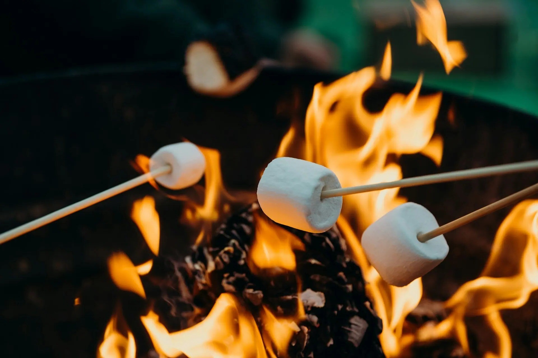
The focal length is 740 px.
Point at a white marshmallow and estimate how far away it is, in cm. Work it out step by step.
Position in the image: (404, 244)
Opposite edges: (376, 269), (434, 216)
Size in the image = √((434 - 376)² + (269 - 216)²) = 79 px
Real size ≈ 2.6 cm
Distance = focal length × real size / size in the image = 740 × 2.6 / 79 = 24.4 cm
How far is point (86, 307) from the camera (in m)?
0.345
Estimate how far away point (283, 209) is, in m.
0.241
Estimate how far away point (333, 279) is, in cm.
26.9
